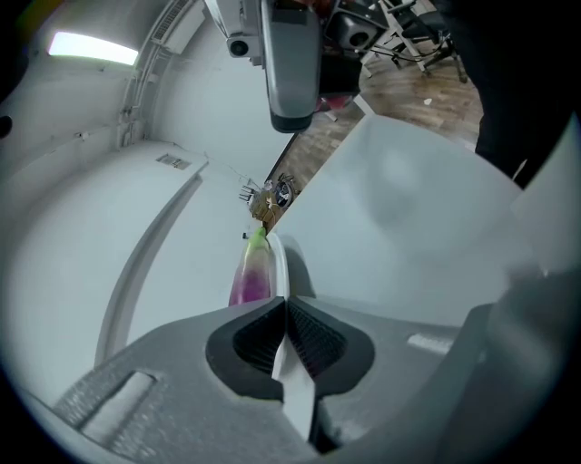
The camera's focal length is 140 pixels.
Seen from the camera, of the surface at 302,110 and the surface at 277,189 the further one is the surface at 277,189.
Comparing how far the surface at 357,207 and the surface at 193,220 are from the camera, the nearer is the surface at 357,207.
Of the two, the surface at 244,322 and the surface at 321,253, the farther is the surface at 321,253.
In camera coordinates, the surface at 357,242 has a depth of 102 millimetres.
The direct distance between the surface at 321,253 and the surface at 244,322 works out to 90 millimetres.
